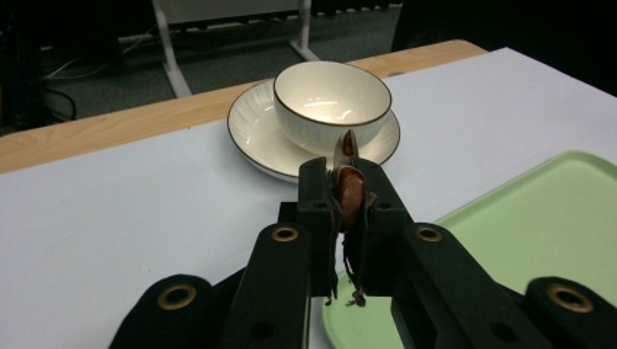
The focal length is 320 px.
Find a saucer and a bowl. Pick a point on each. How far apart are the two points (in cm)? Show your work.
Saucer: at (272, 153), depth ≈ 33.1 cm
Bowl: at (332, 98), depth ≈ 34.4 cm
Gap in the image plane ≈ 8.8 cm
Depth gap = 34.4 - 33.1 = 1.3 cm
Total distance = sqrt(gap in the image plane^2 + depth gap^2) = sqrt(8.8^2 + 1.3^2) = 8.9 cm
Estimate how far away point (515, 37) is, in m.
1.081
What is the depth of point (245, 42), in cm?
191.7
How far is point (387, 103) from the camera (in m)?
0.296
